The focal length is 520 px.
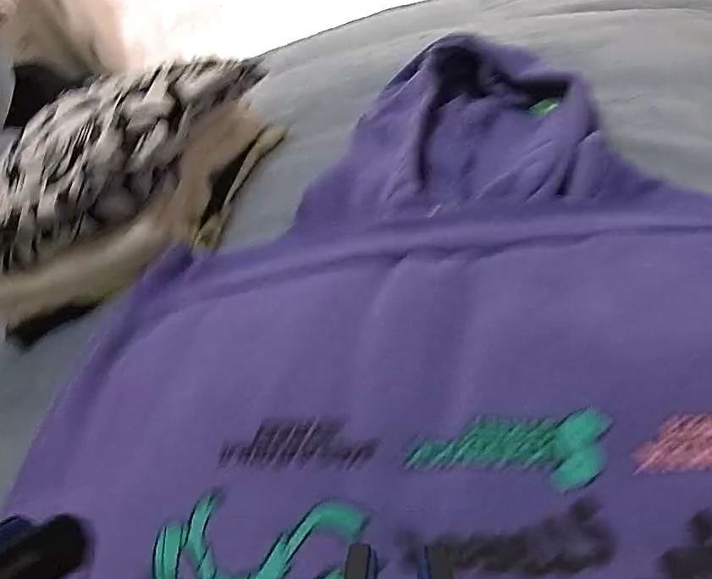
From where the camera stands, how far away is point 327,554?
151mm

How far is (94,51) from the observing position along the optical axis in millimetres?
1241

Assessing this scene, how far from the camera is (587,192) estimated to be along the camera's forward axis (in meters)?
0.295

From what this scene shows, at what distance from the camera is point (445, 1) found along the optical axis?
3.221 ft

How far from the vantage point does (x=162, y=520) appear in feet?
0.627

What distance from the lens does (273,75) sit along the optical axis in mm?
859

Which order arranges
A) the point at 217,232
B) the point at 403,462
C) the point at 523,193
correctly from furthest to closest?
the point at 217,232, the point at 523,193, the point at 403,462

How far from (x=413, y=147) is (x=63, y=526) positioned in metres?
0.314

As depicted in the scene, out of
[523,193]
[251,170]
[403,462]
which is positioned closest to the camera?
[403,462]

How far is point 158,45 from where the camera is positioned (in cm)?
126.5

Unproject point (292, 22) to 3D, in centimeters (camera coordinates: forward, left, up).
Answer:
(120.0, 16.8, 69.2)

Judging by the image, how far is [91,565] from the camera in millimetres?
188

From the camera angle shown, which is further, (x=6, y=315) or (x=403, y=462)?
(x=6, y=315)

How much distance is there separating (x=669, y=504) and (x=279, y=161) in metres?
0.471

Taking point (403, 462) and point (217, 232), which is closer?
point (403, 462)

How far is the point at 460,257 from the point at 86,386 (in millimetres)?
243

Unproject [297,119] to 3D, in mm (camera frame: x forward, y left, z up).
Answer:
(601, 71, 206)

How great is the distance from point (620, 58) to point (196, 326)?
1.622ft

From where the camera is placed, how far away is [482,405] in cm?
17.7

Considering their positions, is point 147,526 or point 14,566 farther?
point 147,526

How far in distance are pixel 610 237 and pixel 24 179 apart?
0.487 m

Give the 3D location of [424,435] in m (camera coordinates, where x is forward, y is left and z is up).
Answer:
(0.175, -0.024, -0.050)

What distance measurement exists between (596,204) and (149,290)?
1.000ft
